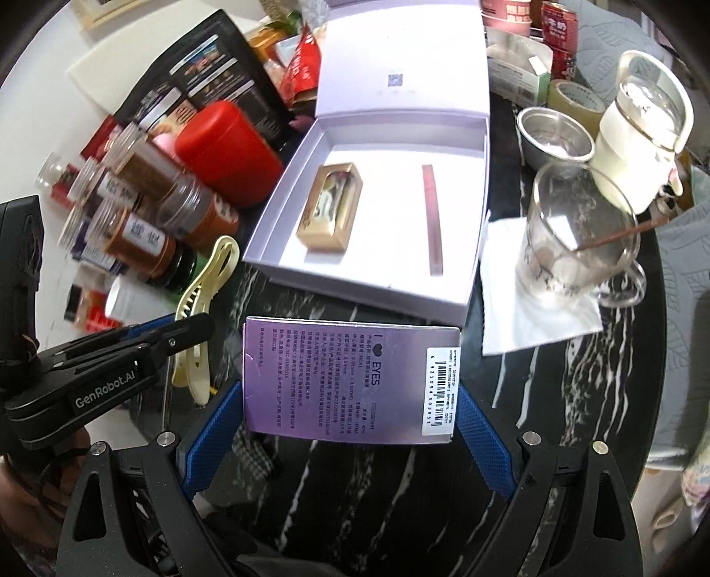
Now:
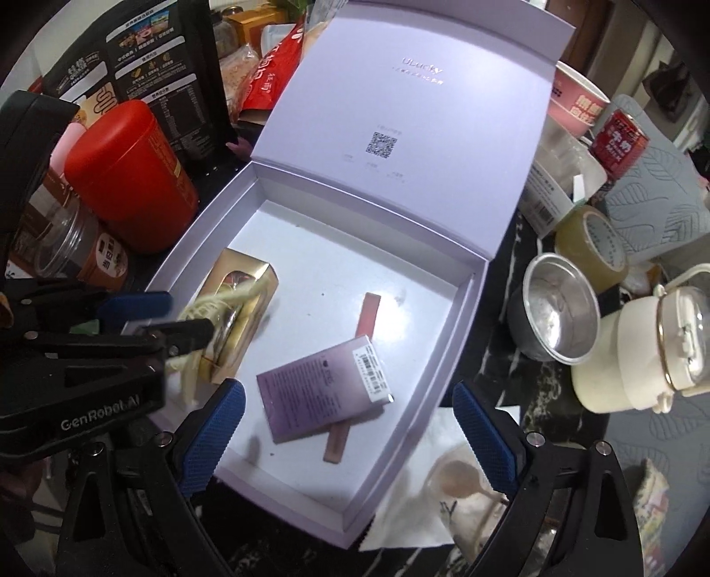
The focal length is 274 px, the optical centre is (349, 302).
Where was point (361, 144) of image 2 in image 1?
[383, 84]
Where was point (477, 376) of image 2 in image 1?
[520, 198]
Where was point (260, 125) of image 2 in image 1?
[311, 100]
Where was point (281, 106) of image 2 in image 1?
[323, 80]
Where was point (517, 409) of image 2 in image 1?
[564, 217]
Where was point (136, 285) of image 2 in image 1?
[248, 229]
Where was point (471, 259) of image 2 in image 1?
[477, 122]
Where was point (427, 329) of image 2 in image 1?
[471, 177]
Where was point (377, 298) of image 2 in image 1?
[430, 166]
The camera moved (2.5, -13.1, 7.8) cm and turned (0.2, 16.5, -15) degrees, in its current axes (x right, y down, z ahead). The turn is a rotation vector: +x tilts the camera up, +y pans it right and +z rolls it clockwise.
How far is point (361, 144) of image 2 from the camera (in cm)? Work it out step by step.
Same point in image 1: (383, 84)
Lens distortion: too large to triangulate
Depth by eye ≈ 18.5 cm
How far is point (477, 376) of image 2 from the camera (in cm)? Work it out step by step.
Same point in image 1: (520, 198)
Lens distortion: too large to triangulate
Depth by eye ≈ 20.8 cm
